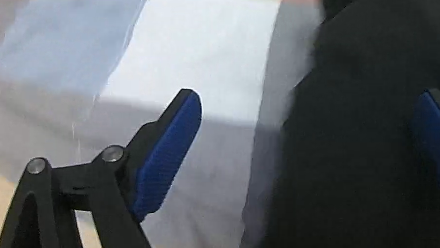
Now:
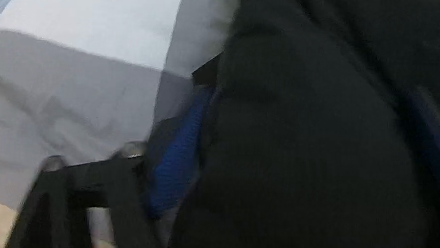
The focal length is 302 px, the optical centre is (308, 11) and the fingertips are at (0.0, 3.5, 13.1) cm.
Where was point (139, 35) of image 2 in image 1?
[232, 92]
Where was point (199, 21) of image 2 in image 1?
[286, 72]
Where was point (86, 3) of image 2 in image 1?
[182, 68]
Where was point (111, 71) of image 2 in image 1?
[211, 128]
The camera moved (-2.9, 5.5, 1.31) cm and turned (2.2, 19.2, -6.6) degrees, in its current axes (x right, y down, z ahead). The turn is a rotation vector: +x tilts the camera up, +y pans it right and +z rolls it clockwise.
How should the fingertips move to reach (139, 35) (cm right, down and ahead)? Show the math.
In image 1: (232, 92)
Lens distortion: large, but it mostly cancels out here
Corrected for the turn = (232, 92) rotated by (-2.2, -19.2, 6.6) degrees = (96, 102)
Shift in y = 102 - 35 = 67 px
Pixels from centre = 102 - 11 = 91 px
Depth = (focal length * move down - pixels from centre * move ahead) / shift = (302 * 5.5 - 91 * 1.31) / 67 = (1661 - 119.21) / 67 = 1541.79 / 67 = 23.0 cm
Right of the camera ~ -14.5 cm
Down from the camera ~ 2.0 cm
Offset = (right, down, depth) - fingertips = (-14.5, 2.0, 23.0) - (0.0, 3.5, 13.1) = (-14.5, -1.5, 9.9) cm
If I closed now, would that point be between the fingertips? no
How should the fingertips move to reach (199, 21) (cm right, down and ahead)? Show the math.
In image 1: (286, 72)
Lens distortion: small
Corrected for the turn = (286, 72) rotated by (-2.2, -19.2, 6.6) degrees = (168, 81)
Shift in y = 81 - 21 = 60 px
Pixels from centre = 81 - 11 = 70 px
Depth = (focal length * move down - pixels from centre * move ahead) / shift = (302 * 5.5 - 70 * 1.31) / 60 = (1661 - 91.7) / 60 = 1569.3 / 60 = 26.2 cm
Right of the camera ~ -9.9 cm
Down from the camera ~ 0.9 cm
Offset = (right, down, depth) - fingertips = (-9.9, 0.9, 26.2) - (0.0, 3.5, 13.1) = (-9.9, -2.6, 13.1) cm
If I closed now, would that point be between the fingertips? no
